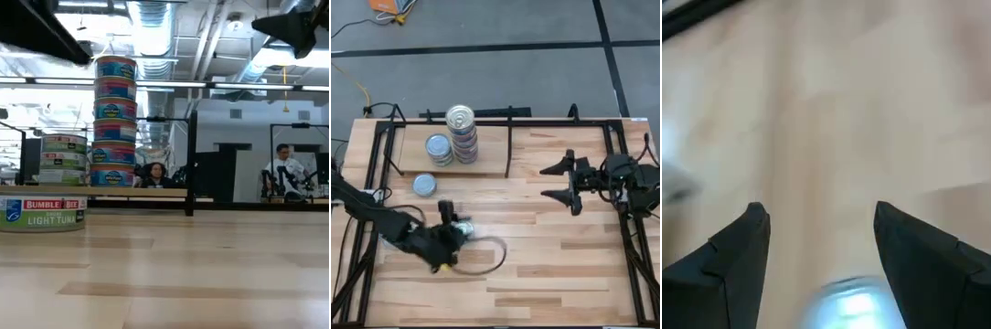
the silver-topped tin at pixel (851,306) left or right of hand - right
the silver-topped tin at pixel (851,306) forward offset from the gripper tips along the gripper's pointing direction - 8.2 centimeters
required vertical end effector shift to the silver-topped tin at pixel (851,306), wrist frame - 12.4 centimeters down
